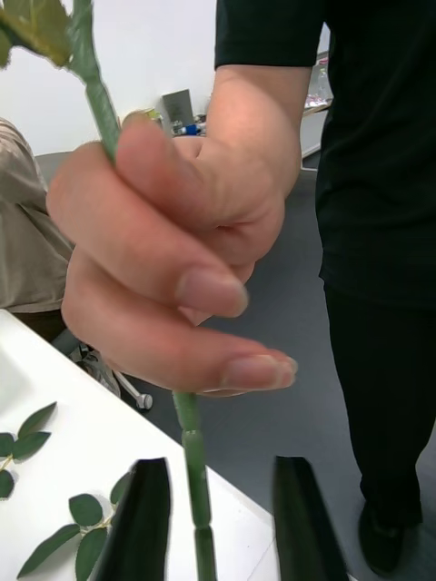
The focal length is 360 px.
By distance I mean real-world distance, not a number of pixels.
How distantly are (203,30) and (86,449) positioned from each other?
293.0 centimetres

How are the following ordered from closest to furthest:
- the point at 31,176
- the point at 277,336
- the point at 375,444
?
the point at 375,444, the point at 31,176, the point at 277,336

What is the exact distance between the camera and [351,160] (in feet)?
1.427

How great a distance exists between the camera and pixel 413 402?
603mm

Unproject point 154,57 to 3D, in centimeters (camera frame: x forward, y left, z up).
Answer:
(236.3, 39.1, 156.7)

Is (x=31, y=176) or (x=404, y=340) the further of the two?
(x=31, y=176)

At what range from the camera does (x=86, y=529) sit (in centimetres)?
42.4

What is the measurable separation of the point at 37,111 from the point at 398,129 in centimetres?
224.0

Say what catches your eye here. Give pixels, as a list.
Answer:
- green stem [192,454]

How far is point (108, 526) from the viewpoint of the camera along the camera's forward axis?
0.425m

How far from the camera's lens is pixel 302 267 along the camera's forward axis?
223.9 cm

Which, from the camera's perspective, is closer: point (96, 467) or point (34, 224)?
point (96, 467)

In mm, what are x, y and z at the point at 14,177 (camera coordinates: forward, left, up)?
(903, 508, 292)

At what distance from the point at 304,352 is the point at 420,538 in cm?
79.9

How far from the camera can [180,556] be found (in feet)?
1.261

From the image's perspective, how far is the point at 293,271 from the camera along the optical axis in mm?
2208

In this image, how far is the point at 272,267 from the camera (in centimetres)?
231.1

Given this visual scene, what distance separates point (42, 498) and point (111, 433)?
4.61 inches
